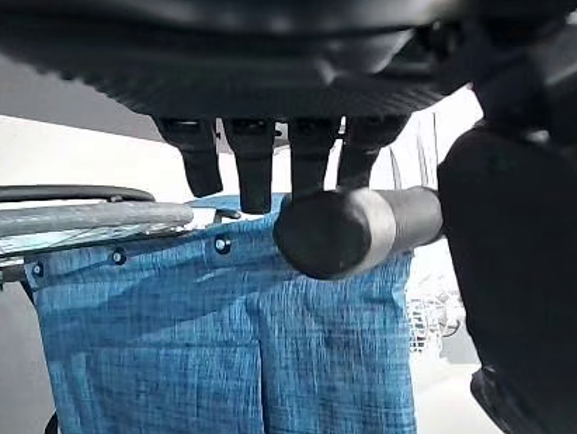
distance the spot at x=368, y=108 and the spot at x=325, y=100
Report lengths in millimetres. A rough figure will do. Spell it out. nine millimetres
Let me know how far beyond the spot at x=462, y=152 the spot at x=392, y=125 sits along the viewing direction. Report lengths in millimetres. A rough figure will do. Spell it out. forty-three millimetres
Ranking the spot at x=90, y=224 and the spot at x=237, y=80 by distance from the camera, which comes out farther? the spot at x=90, y=224
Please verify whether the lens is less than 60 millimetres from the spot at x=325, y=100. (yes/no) no
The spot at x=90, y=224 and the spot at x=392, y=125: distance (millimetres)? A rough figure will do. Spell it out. two hundred thirty millimetres
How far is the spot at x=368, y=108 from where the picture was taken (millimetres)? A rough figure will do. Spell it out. seventy-eight millimetres
